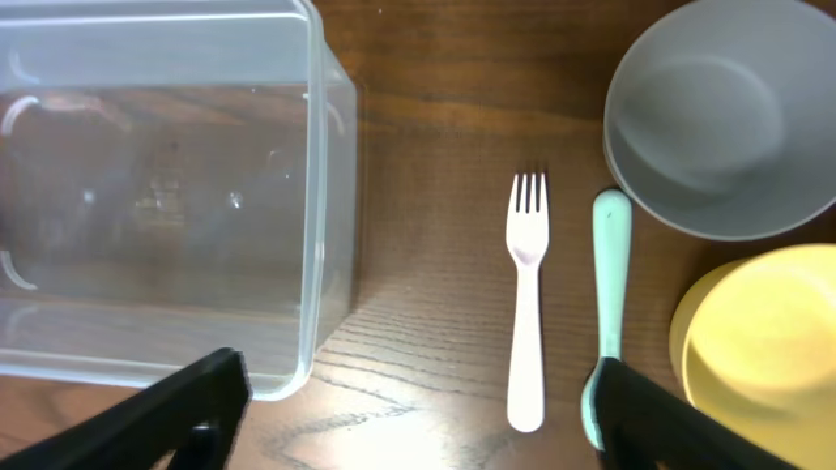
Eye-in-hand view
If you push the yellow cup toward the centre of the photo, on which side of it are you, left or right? Right.
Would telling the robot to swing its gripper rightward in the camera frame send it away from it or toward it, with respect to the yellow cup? Toward it.
